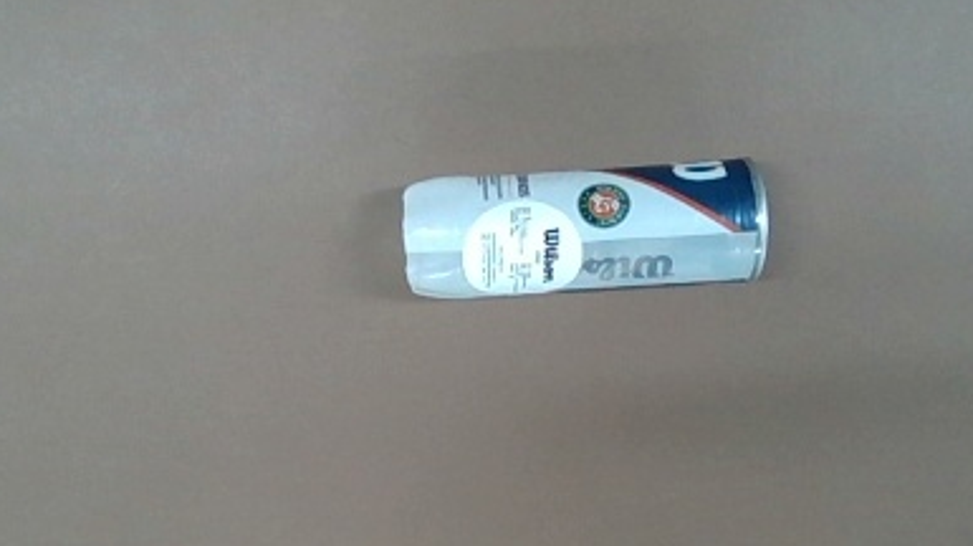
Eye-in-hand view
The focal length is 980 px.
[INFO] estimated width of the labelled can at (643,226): 6.8 cm
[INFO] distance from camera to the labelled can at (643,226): 56.4 cm
